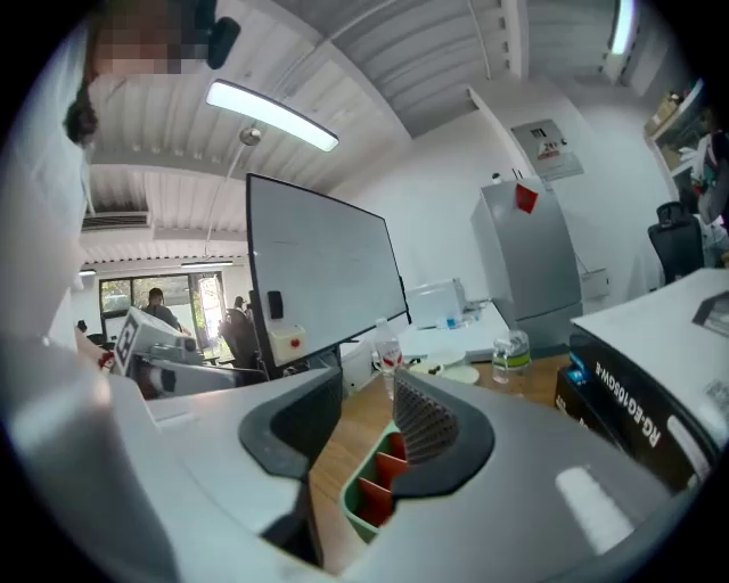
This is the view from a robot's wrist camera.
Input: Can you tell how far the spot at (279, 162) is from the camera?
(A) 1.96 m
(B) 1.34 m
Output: A
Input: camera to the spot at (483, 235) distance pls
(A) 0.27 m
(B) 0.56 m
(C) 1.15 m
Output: C
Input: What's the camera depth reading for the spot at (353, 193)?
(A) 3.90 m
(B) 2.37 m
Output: B
